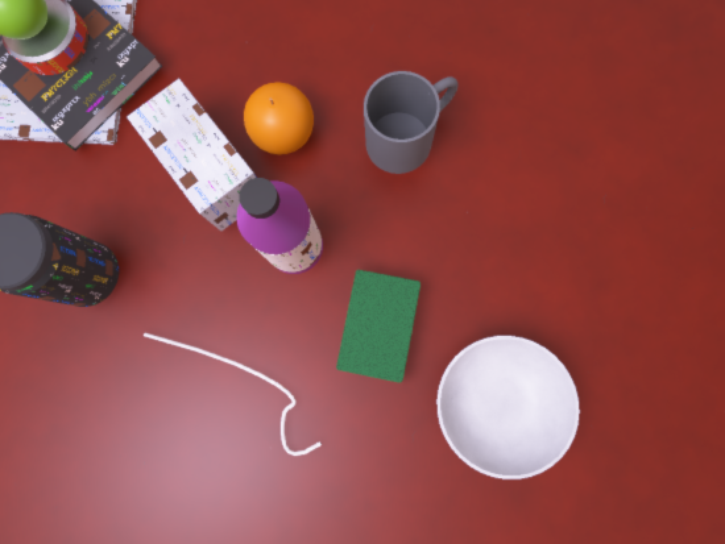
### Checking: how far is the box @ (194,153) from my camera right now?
536 mm.

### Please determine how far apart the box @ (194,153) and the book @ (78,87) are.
191 mm.

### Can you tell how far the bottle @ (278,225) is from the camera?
441 mm.

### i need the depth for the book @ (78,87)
601 mm.

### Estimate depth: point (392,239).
591 mm.

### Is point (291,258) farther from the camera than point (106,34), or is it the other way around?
Point (106,34).

